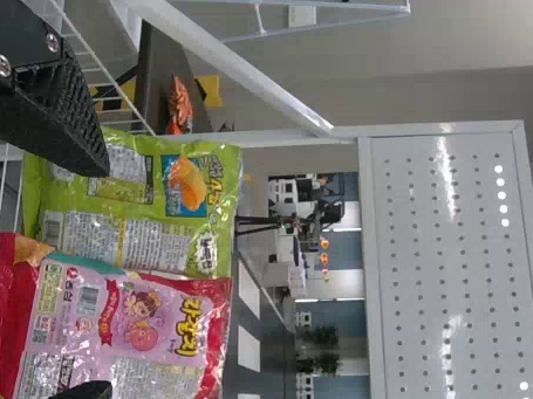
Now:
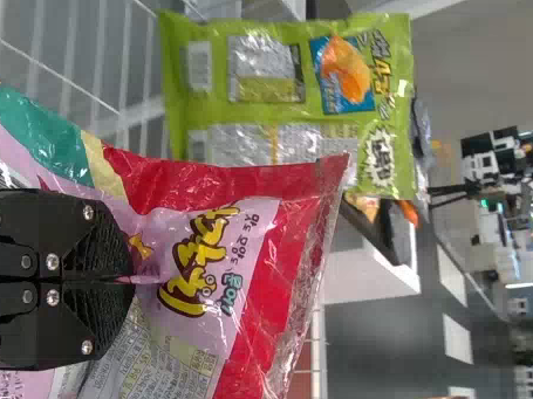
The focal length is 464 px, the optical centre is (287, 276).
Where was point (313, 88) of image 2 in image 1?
[160, 193]
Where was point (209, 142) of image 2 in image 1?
[64, 223]
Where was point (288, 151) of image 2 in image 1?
[133, 240]
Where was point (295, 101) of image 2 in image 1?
[144, 202]
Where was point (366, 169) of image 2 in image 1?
[194, 260]
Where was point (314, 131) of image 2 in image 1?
[156, 227]
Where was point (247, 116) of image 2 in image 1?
[102, 208]
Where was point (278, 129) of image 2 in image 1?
[126, 222]
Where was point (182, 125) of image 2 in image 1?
[38, 202]
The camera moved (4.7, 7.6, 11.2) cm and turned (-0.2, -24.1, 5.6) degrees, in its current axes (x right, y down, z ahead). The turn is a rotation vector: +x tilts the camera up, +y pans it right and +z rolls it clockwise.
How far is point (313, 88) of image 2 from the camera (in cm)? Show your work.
Same point in image 1: (160, 193)
Lens distortion: small
Without the rotation = (160, 193) rotated by (0.2, 24.1, -5.6) degrees = (351, 197)
Shift in y = 197 - 88 = 109 px
Pixels from centre = 197 - 276 = -79 px
Depth = (focal length × move down - pixels from centre × move ahead) / shift = (464 × 7.6 - (-79) × 11.2) / 109 = (3526.4 - (-884.8)) / 109 = 4411.2 / 109 = 40.5 cm
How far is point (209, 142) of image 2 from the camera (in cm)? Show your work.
Same point in image 1: (64, 223)
Lens distortion: small
Without the rotation = (64, 223) rotated by (0.2, 24.1, -5.6) degrees = (270, 238)
Shift in y = 238 - 142 = 96 px
Pixels from centre = 238 - 276 = -38 px
Depth = (focal length × move down - pixels from centre × move ahead) / shift = (464 × 7.6 - (-38) × 11.2) / 96 = (3526.4 - (-425.6)) / 96 = 3952 / 96 = 41.2 cm
